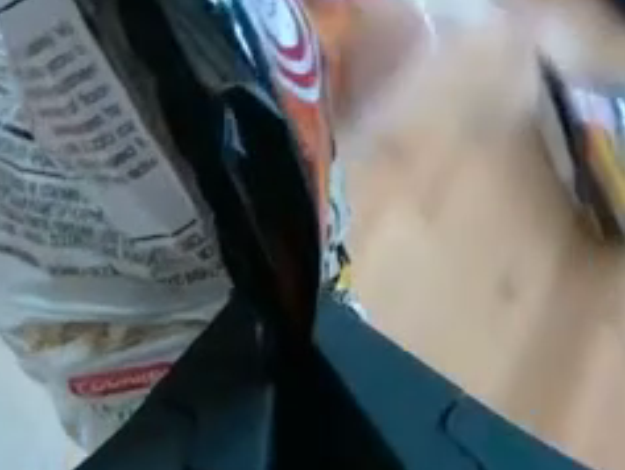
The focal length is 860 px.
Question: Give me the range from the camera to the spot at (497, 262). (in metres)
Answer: about 0.478 metres

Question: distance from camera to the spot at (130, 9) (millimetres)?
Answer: about 84 millimetres

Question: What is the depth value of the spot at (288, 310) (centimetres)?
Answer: about 9.2 centimetres

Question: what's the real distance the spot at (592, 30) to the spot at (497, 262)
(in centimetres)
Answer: about 27.7 centimetres

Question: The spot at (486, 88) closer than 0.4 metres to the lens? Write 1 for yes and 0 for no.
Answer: 0

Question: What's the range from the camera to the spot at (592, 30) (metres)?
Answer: about 0.667 metres

